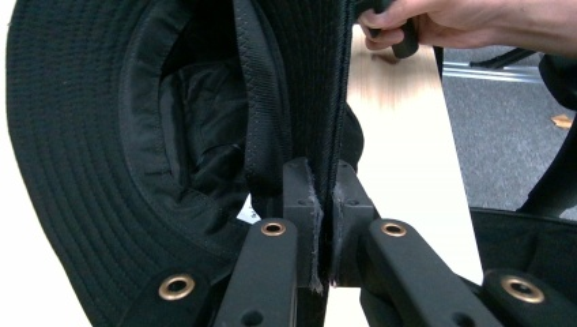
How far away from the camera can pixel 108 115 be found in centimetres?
20.4

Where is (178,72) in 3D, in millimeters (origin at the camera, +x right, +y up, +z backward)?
(-92, 76, -246)

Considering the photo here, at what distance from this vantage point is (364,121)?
269mm

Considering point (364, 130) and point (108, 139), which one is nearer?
point (108, 139)

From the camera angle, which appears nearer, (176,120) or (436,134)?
(176,120)

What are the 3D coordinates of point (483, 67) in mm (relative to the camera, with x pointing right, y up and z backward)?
(905, 447, -1360)

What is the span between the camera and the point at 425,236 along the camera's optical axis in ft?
0.688

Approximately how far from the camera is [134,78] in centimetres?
21.8

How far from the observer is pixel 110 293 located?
151 mm

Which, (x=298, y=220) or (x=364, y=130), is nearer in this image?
(x=298, y=220)

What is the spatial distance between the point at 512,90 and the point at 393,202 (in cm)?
142.6

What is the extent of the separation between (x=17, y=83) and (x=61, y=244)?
10.6 cm

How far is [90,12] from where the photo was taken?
0.659ft

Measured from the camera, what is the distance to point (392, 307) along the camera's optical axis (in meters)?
0.064

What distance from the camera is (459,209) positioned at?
0.723 ft

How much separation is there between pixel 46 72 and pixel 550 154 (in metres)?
1.443

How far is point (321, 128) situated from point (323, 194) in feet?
0.069
